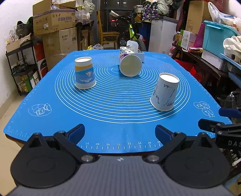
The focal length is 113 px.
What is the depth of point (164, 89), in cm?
24.2
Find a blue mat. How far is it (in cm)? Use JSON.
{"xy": [120, 120], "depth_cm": 24.0}
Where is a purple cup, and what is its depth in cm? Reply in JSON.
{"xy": [130, 64], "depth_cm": 38.0}
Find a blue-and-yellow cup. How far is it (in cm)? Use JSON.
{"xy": [84, 73], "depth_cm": 30.5}
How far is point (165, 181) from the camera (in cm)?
3.9
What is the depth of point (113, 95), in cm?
31.2
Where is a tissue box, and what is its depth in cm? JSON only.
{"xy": [131, 51], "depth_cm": 50.1}
